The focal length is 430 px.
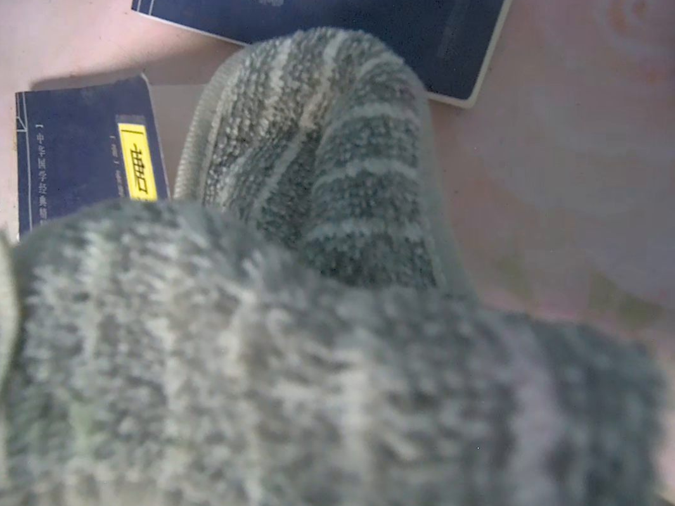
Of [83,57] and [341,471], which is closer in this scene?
[341,471]

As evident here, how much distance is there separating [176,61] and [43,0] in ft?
0.258

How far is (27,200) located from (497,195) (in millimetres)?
197

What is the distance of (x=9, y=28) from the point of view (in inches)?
6.99

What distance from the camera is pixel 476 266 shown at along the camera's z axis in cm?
14.7

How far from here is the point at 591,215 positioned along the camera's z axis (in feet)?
0.450

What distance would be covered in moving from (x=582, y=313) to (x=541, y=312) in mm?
11

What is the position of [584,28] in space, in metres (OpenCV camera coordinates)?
(0.070, -0.061, 0.128)

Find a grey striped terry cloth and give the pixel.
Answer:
(298, 349)

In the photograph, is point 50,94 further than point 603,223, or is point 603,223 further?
point 50,94

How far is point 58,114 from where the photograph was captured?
0.545 feet

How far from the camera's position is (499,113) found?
13.7cm

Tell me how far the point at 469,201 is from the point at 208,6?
114 millimetres

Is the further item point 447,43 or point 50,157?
point 50,157

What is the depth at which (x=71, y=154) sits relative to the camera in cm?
16.6

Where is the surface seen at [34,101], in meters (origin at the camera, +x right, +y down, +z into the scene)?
(-0.136, -0.064, 0.170)

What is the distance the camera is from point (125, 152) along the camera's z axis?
153 mm

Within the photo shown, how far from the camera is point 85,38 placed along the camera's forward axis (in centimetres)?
16.8
